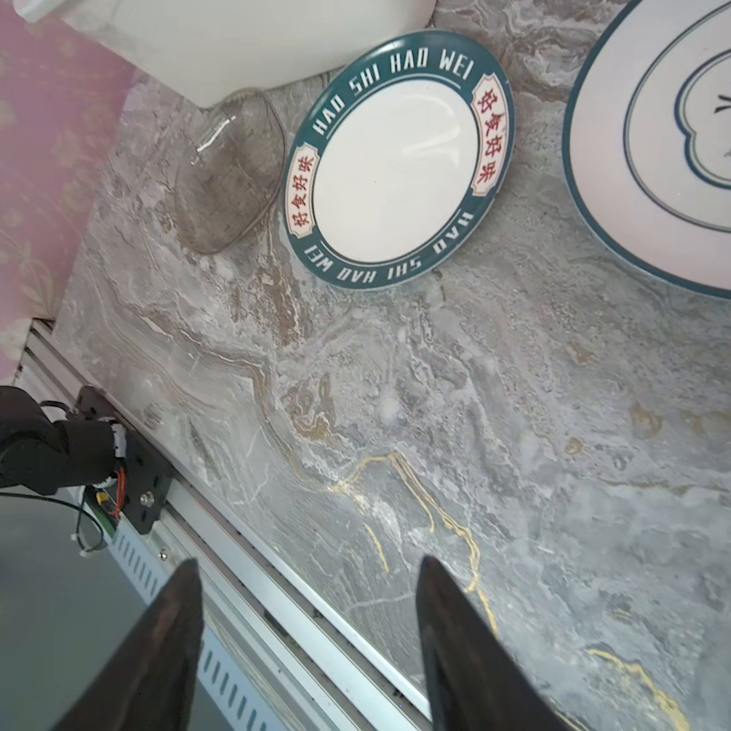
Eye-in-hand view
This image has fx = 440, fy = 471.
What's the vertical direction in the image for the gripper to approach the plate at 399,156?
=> up
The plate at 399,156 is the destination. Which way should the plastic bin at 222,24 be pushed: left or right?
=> right
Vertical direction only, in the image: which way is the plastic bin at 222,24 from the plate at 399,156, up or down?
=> up
